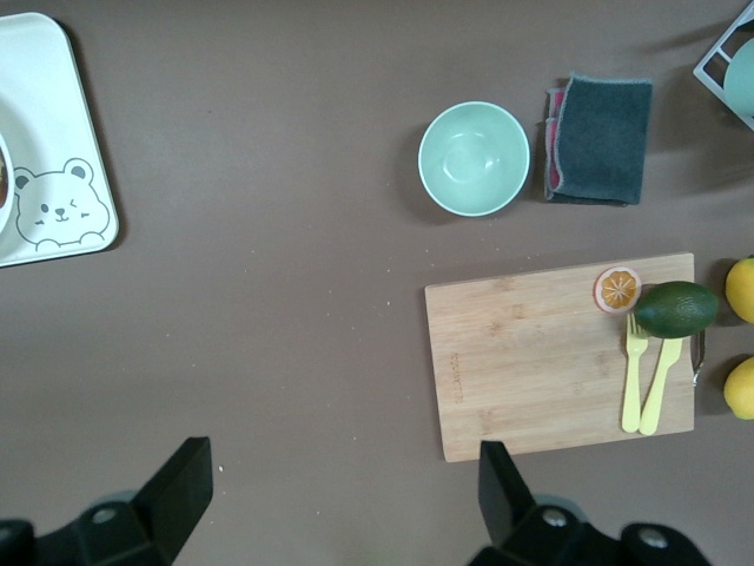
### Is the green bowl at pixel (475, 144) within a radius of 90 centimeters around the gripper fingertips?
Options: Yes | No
Yes

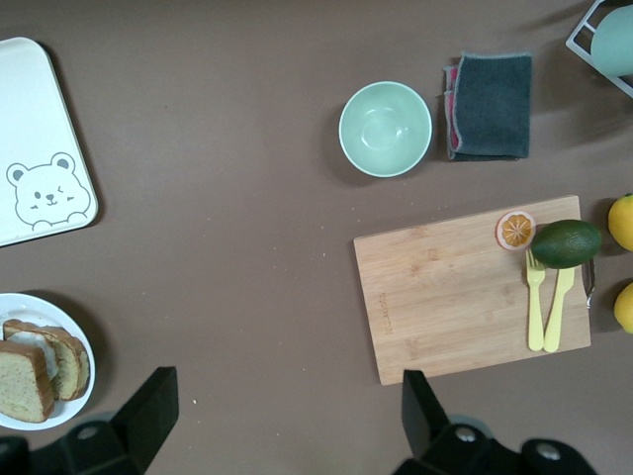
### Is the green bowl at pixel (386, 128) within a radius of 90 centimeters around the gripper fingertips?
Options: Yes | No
Yes

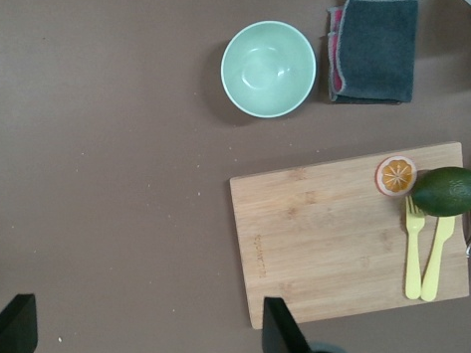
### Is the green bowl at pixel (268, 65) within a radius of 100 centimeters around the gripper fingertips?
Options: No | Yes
Yes

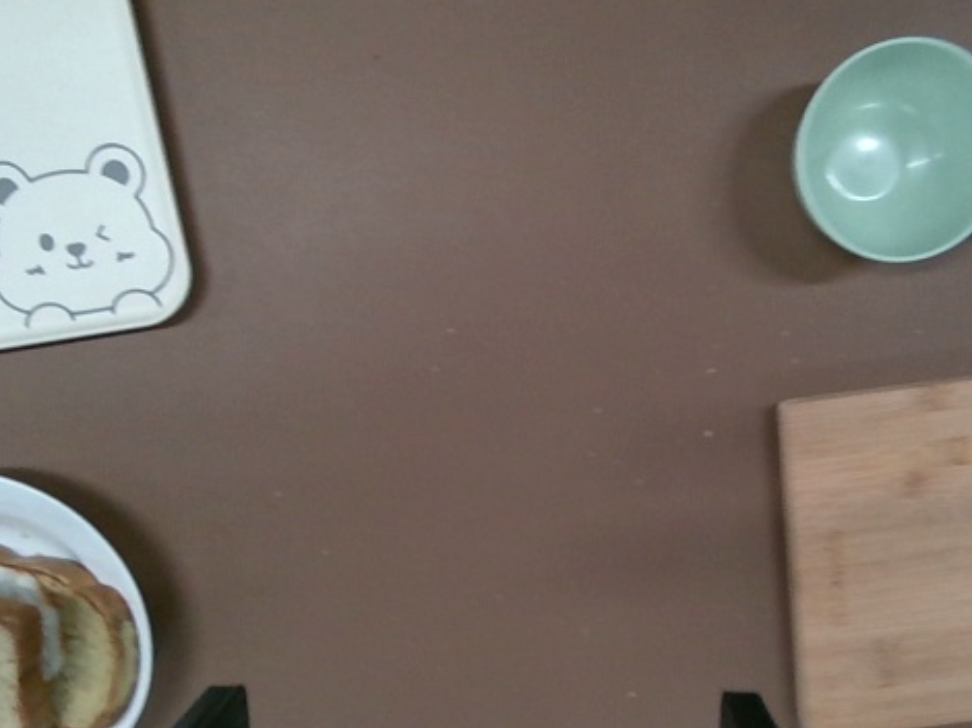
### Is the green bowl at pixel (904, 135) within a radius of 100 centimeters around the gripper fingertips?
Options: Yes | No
Yes

